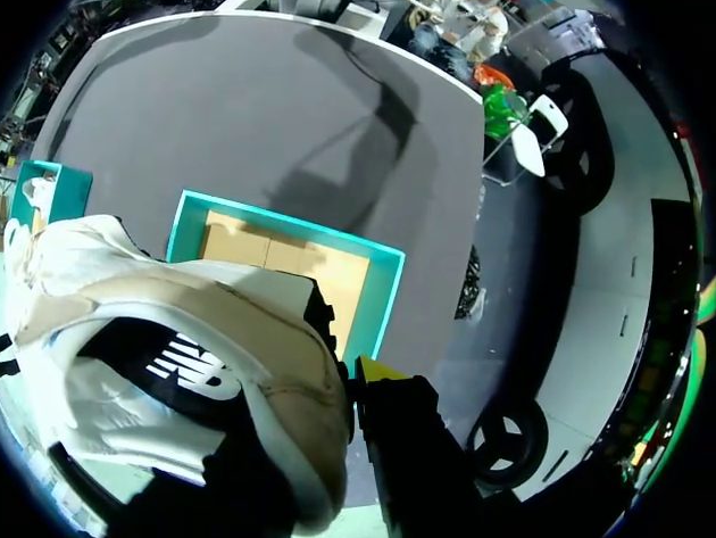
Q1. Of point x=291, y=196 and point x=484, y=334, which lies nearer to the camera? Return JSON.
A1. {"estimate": "point x=291, y=196"}

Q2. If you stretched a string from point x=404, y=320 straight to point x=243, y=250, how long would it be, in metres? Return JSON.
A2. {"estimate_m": 0.394}

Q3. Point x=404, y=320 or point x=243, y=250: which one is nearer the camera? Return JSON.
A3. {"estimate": "point x=243, y=250"}

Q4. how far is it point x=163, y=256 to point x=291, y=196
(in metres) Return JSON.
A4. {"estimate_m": 0.311}

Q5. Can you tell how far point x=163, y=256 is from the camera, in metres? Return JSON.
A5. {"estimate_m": 0.385}

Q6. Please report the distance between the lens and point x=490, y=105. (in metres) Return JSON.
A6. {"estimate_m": 1.304}

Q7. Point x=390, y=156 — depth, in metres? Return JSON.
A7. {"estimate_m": 0.522}

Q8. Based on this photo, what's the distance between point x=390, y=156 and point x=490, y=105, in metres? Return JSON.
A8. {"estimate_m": 1.562}

